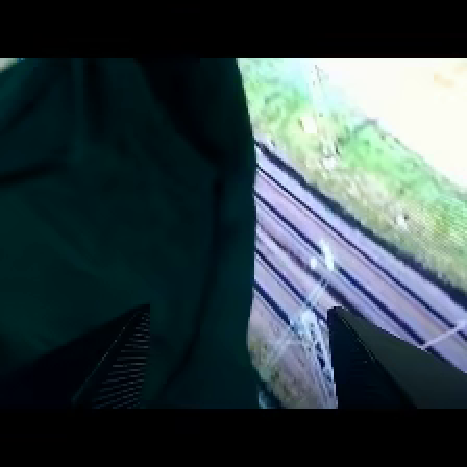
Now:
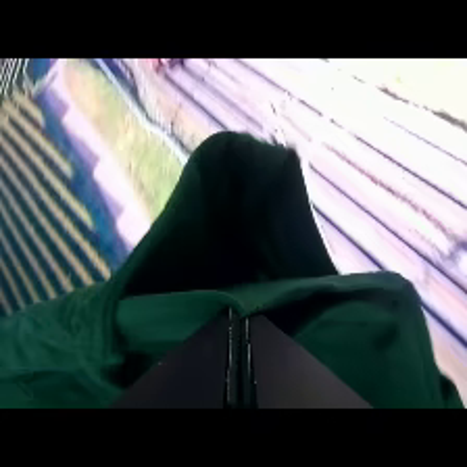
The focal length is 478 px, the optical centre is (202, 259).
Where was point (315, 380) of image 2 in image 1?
on the gripper
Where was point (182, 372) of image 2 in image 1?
on the gripper
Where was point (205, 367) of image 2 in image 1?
on the gripper
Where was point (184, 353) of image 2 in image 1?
on the gripper
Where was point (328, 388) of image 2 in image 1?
on the gripper
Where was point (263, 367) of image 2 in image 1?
on the gripper
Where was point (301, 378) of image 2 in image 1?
on the gripper
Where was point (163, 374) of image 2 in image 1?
on the gripper
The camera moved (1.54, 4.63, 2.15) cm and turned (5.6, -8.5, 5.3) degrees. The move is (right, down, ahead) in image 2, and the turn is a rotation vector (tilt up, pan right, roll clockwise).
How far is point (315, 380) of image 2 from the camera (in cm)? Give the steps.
Same point in image 1: it moves with the camera, so can't triangulate
Depth by eye ≈ 11.3 cm
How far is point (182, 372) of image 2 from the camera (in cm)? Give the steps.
Same point in image 1: it moves with the camera, so can't triangulate
Depth by eye ≈ 11.8 cm
